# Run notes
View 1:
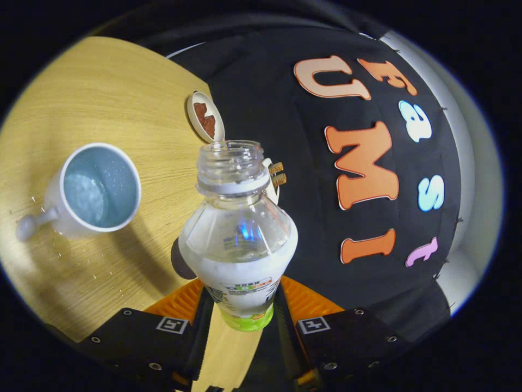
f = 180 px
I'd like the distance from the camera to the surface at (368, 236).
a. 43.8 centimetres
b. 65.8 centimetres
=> b.
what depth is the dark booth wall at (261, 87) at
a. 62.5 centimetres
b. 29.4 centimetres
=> a.
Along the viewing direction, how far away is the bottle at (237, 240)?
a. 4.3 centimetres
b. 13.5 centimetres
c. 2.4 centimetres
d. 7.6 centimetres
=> d.
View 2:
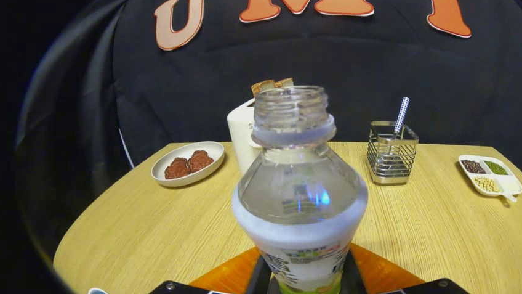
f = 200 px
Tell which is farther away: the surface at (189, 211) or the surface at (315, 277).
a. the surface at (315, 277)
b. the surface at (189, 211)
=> b.
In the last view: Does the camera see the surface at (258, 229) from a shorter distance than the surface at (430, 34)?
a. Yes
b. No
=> a.
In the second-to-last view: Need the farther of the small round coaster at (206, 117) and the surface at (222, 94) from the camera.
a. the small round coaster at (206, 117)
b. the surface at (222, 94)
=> b.
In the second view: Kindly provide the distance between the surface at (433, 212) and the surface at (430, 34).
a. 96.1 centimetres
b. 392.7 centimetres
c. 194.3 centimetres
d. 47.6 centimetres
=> d.
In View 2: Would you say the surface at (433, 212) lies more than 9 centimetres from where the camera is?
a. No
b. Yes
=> b.
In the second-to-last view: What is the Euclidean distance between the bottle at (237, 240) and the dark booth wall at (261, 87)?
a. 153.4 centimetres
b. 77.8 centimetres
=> b.
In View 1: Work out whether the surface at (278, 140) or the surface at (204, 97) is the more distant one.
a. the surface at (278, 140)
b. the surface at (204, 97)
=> a.
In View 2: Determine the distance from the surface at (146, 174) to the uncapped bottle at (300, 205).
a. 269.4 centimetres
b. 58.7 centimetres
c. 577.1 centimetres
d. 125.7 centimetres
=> b.
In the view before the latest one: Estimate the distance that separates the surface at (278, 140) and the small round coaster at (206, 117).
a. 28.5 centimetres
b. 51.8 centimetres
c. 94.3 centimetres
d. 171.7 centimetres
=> a.
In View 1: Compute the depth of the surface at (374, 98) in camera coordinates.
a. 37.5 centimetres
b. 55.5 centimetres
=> b.
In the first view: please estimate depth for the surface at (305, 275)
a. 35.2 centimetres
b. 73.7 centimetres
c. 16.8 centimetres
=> b.
